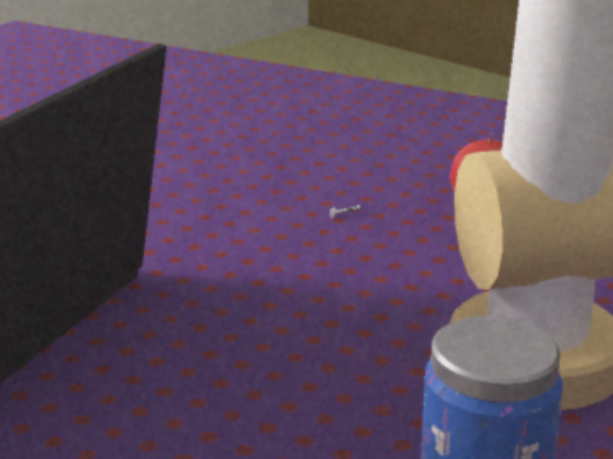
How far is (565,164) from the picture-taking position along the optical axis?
0.745 m

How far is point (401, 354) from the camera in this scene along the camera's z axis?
87.4cm

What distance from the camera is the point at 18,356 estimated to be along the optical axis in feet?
2.761

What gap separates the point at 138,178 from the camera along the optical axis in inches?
36.27

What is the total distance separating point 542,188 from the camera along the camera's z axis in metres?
0.758

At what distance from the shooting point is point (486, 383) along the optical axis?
1.919 feet

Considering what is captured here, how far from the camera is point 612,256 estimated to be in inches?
30.59

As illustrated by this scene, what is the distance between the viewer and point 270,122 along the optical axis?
1350mm

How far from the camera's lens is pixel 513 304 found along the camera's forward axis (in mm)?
807
